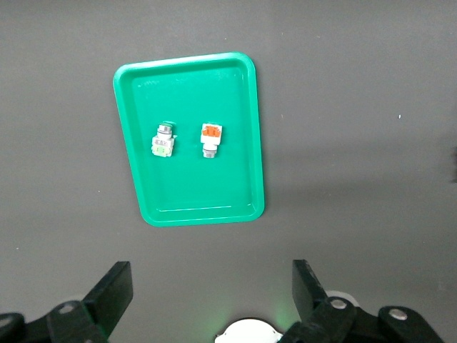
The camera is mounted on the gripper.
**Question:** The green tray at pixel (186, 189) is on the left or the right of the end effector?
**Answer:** Hmm, left.

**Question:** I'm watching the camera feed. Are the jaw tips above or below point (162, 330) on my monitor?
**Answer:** In the image, the jaw tips are above point (162, 330).

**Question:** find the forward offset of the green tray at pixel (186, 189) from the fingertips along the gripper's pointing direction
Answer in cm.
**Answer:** I'd say 43 cm.

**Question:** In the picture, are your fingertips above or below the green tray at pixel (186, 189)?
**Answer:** In the picture, the fingertips are below the green tray at pixel (186, 189).

